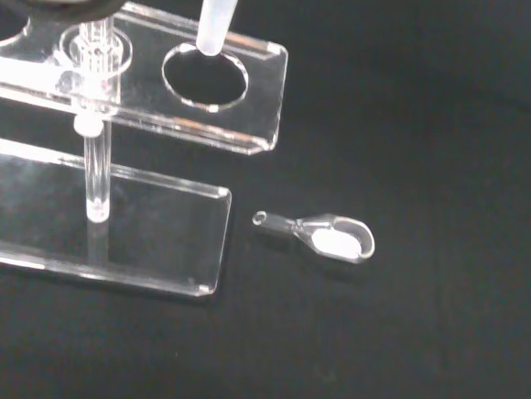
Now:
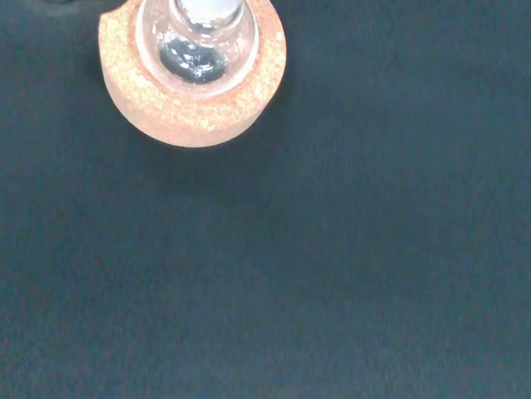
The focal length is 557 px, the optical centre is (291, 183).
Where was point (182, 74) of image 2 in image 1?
out of view
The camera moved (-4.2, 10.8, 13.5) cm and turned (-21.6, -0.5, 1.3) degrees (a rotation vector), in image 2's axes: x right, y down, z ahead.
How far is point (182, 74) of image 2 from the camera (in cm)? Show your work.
Match in image 1: out of view, so can't triangulate
Depth ≈ 22.9 cm
